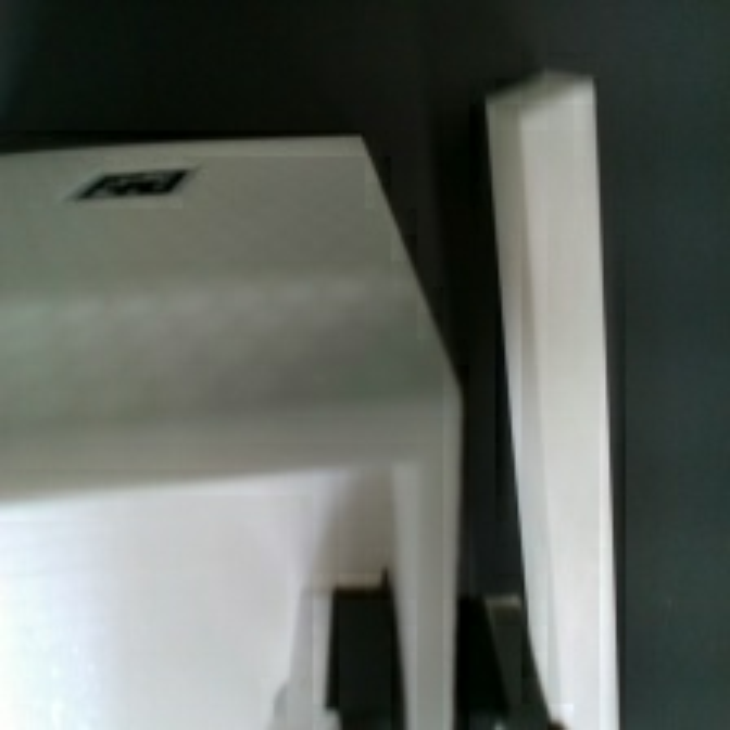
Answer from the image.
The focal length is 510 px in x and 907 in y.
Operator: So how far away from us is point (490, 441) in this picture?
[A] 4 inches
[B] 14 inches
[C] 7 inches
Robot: C
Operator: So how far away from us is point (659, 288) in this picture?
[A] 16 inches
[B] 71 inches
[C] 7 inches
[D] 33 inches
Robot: C
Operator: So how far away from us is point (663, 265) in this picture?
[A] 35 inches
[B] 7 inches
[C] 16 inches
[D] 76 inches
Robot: B
